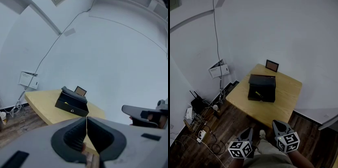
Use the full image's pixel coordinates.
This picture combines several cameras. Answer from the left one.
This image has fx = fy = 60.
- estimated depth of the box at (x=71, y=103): 506 mm
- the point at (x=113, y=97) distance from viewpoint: 724 mm
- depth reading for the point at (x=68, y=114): 362 mm
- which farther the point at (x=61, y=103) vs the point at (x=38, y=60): The point at (x=38, y=60)
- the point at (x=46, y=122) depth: 248 mm
